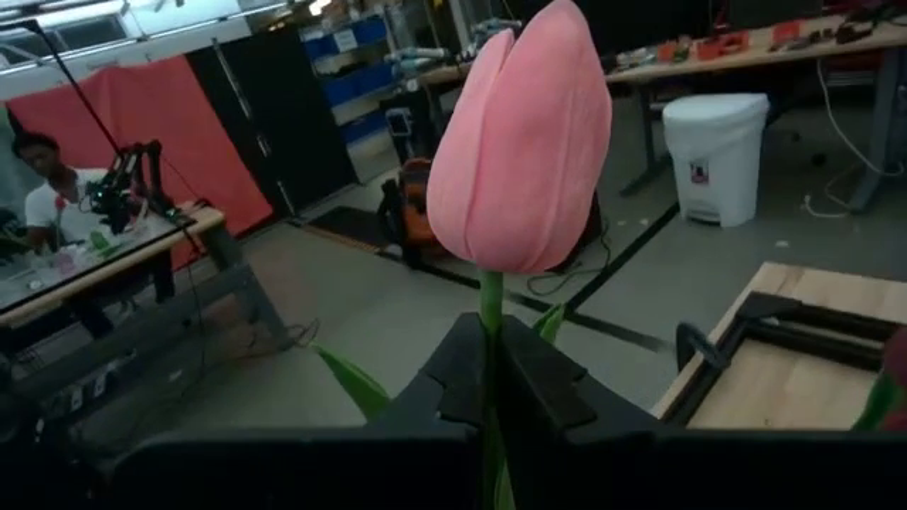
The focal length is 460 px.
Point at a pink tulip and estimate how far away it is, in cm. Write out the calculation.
Position in the image: (520, 155)
Opposite edges: (455, 111), (604, 160)
Size in the image = sqrt((604 - 455)^2 + (160 - 111)^2) = 157 px
Real size ≈ 3.1 cm
Depth = focal length * real size / size in the image = 460 * 3.1 / 157 = 9.1 cm
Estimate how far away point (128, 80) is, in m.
3.624
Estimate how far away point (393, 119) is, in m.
3.951
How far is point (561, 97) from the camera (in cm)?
8.3
